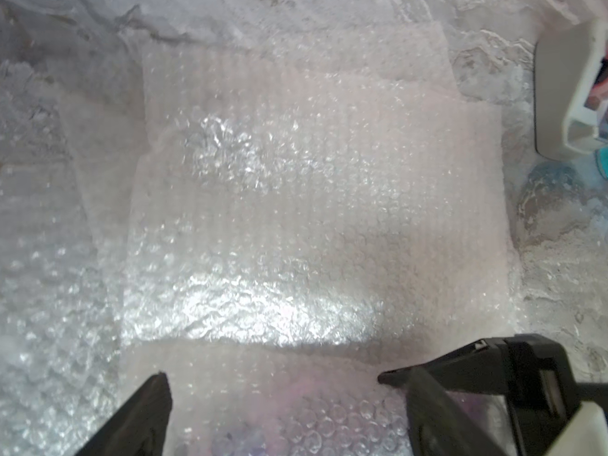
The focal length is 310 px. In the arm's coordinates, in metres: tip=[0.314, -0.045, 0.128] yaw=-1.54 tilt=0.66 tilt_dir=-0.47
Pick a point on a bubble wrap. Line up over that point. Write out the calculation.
Bubble wrap: at (46, 325)
Going straight down, the gripper lands at: (226, 310)
Gap right in the picture ≈ -0.098 m
Gap up in the picture ≈ 0.000 m
Picture right, in the arm's axes = (cos(yaw), sin(yaw)) = (cos(-1.54), sin(-1.54)) = (0.031, -1.000)
Picture up, in the arm's axes = (-sin(yaw), cos(yaw)) = (1.000, 0.031)
Move = gap right · picture right + gap up · picture up = -0.098 · (0.031, -1.000) + 0.000 · (1.000, 0.031) = (-0.003, 0.098) m
Target = tip + move = (0.314, -0.045) + (-0.003, 0.098) = (0.311, 0.053) m
Length of the move = √((-0.003)² + 0.098²) = 0.098 m
Lined up to begin with (within 0.02 m)? 0.098 ≥ 0.02, so no
